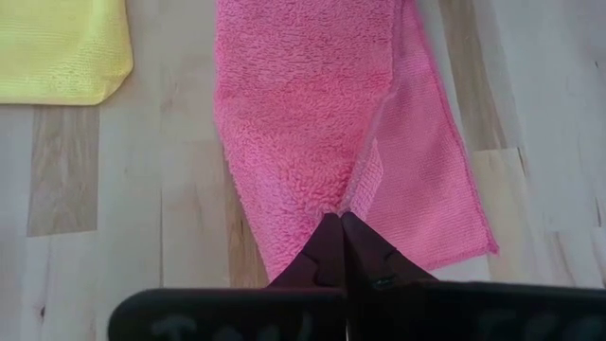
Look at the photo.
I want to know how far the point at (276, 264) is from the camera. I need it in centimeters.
16.2 centimeters
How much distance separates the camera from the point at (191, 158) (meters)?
0.216 meters
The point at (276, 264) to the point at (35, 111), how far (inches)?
8.2 inches
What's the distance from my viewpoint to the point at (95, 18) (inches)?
8.7 inches
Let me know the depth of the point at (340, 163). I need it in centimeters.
18.1 centimeters
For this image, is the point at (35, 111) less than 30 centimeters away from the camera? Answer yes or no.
yes
